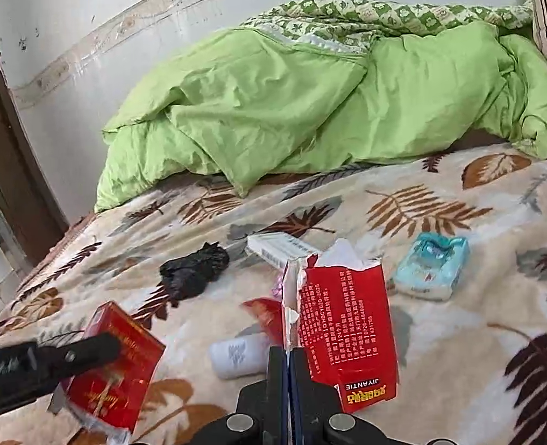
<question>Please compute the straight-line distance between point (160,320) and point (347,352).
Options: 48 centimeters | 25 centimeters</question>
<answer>25 centimeters</answer>
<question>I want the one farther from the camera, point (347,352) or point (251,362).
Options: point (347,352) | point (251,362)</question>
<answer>point (251,362)</answer>
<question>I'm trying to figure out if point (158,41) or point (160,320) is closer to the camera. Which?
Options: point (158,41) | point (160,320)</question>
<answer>point (160,320)</answer>
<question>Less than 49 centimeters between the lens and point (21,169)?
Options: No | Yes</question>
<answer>No</answer>
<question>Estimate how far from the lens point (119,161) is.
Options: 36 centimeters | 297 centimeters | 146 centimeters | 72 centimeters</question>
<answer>72 centimeters</answer>
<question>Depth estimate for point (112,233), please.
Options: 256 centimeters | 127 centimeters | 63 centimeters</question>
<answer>63 centimeters</answer>
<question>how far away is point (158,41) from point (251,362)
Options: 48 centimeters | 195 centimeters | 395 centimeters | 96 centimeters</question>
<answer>96 centimeters</answer>
